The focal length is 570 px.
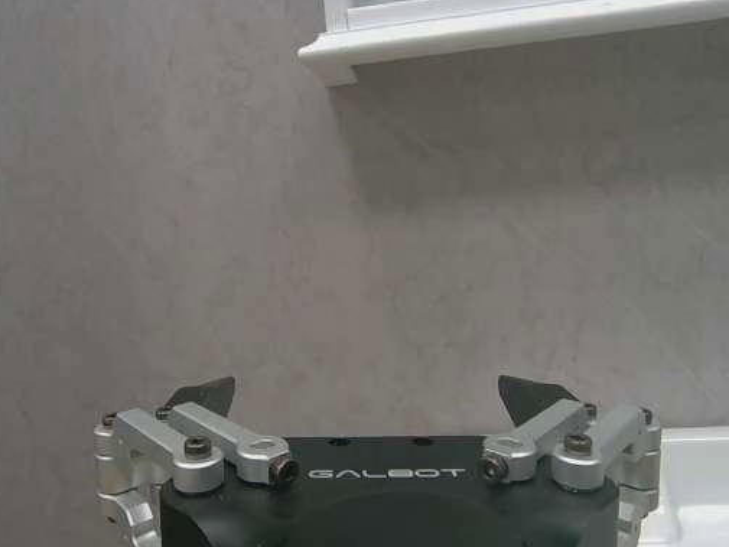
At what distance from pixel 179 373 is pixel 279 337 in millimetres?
121

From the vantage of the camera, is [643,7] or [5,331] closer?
[643,7]

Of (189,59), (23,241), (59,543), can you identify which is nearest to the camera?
(189,59)

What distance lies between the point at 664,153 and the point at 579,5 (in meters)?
0.188

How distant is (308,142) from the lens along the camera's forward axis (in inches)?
21.70

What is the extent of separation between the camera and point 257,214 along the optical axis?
1.868 ft

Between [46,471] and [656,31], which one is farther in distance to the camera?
[46,471]

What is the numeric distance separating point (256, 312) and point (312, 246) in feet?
0.306

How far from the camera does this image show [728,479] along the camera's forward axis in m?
0.540

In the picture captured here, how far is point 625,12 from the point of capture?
39.5 cm

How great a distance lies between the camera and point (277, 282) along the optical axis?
58.0 cm

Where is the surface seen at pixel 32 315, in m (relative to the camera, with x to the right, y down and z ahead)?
(-0.371, 0.047, 0.613)

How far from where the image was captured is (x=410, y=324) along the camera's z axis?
57.4 cm

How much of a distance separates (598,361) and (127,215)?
0.499 m

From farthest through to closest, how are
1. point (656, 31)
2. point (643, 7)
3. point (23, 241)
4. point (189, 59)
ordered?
point (23, 241), point (189, 59), point (656, 31), point (643, 7)

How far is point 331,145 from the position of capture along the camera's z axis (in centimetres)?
55.0

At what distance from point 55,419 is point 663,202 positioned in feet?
2.228

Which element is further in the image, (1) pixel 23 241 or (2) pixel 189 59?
(1) pixel 23 241

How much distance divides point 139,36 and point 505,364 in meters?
0.492

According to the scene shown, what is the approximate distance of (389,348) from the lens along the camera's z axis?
58.1 centimetres

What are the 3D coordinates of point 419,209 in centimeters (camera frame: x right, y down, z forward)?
(5.3, -6.2, 55.3)

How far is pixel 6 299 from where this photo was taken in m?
0.613

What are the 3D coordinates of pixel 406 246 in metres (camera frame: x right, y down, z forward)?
(0.041, -0.027, 0.560)
